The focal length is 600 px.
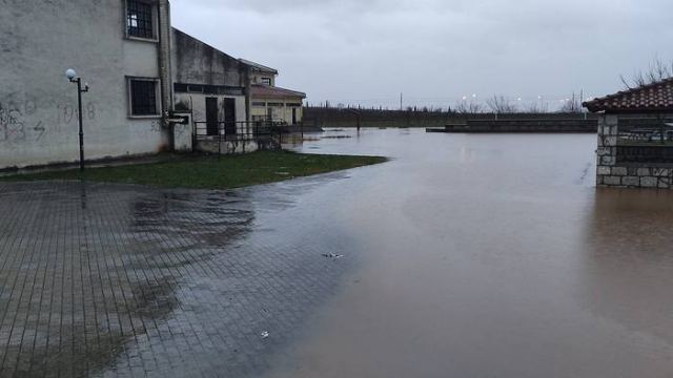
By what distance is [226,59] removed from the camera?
2900 cm

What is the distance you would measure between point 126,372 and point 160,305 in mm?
1704

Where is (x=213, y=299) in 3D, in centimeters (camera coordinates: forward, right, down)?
(676, -138, 125)

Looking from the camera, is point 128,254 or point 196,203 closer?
point 128,254

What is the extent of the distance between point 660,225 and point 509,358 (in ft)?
25.3

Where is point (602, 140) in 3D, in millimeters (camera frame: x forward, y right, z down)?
(17109, 7557, -1392)

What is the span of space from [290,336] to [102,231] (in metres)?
5.86

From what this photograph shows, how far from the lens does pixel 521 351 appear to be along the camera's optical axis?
17.7ft

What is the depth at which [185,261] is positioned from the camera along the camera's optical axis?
842 centimetres

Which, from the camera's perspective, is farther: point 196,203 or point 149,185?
point 149,185

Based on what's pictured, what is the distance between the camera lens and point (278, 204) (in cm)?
1362

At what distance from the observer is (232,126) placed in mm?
30266

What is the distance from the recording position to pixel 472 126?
5328cm

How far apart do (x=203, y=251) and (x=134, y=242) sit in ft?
4.28

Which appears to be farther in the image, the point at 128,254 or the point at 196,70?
the point at 196,70

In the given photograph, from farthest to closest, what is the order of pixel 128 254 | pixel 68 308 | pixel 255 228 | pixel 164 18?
pixel 164 18
pixel 255 228
pixel 128 254
pixel 68 308

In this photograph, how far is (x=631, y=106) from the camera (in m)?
16.7

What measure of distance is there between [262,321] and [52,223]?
6.62 metres

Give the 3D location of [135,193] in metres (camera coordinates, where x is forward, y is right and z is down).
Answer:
(14.90, -4.99, 0.12)

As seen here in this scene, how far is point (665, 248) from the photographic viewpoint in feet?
30.9

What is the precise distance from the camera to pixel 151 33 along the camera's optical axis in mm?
24203

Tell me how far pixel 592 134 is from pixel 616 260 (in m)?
42.7

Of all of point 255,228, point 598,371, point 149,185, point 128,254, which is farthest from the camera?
point 149,185
